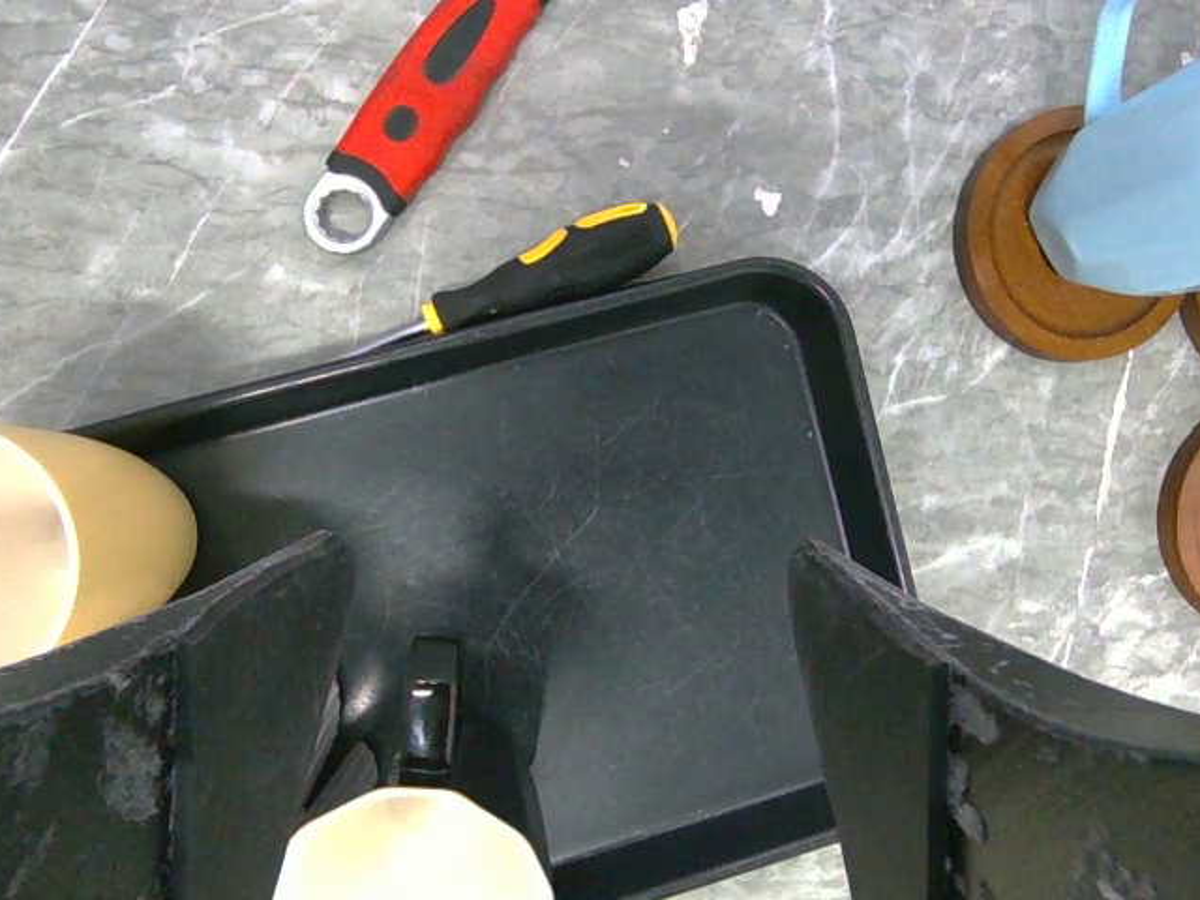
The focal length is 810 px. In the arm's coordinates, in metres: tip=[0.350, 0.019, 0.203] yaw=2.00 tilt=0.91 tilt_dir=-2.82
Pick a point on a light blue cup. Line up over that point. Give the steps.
Light blue cup: at (1150, 229)
Going straight down, the gripper lands at: (528, 503)
Gap right in the picture ≈ 0.210 m
Gap up in the picture ≈ 0.099 m
Picture right, in the arm's axes = (cos(yaw), sin(yaw)) = (cos(2.00), sin(2.00)) = (-0.416, 0.909)
Picture up, in the arm's axes = (-sin(yaw), cos(yaw)) = (-0.909, -0.416)
Move = gap right * picture right + gap up * picture up = 0.210 * (-0.416, 0.909) + 0.099 * (-0.909, -0.416) = (-0.177, 0.150) m
Goal = tip + move = (0.350, 0.019) + (-0.177, 0.150) = (0.173, 0.169) m
Distance to move = sqrt((-0.177)^2 + 0.150^2) = 0.232 m
Lined up to begin with (within 0.02 m)? 0.232 >= 0.02, so no
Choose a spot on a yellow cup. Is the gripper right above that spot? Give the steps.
Yellow cup: at (2, 535)
Going straight down, the gripper lands at: (528, 503)
Gap right in the picture ≈ -0.183 m
Gap up in the picture ≈ -0.010 m
Picture right, in the arm's axes = (cos(yaw), sin(yaw)) = (cos(2.00), sin(2.00)) = (-0.416, 0.909)
Picture up, in the arm's axes = (-sin(yaw), cos(yaw)) = (-0.909, -0.416)
Move = gap right * picture right + gap up * picture up = -0.183 * (-0.416, 0.909) + (-0.010) * (-0.909, -0.416) = (0.085, -0.162) m
Goal = tip + move = (0.350, 0.019) + (0.085, -0.162) = (0.435, -0.143) m
Distance to move = sqrt(0.085^2 + (-0.162)^2) = 0.183 m
Lined up (within 0.02 m)? 0.183 >= 0.02, so no
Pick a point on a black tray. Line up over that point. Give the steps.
Black tray: at (570, 467)
Going straight down, the gripper lands at: (528, 503)
Gap right in the picture ≈ 0.017 m
Gap up in the picture ≈ 0.015 m
Picture right, in the arm's axes = (cos(yaw), sin(yaw)) = (cos(2.00), sin(2.00)) = (-0.416, 0.909)
Picture up, in the arm's axes = (-sin(yaw), cos(yaw)) = (-0.909, -0.416)
Move = gap right * picture right + gap up * picture up = 0.017 * (-0.416, 0.909) + 0.015 * (-0.909, -0.416) = (-0.021, 0.009) m
Goal = tip + move = (0.350, 0.019) + (-0.021, 0.009) = (0.329, 0.028) m
Distance to move = sqrt((-0.021)^2 + 0.009^2) = 0.023 m
Lined up to begin with (within 0.02 m)? 0.023 >= 0.02, so no
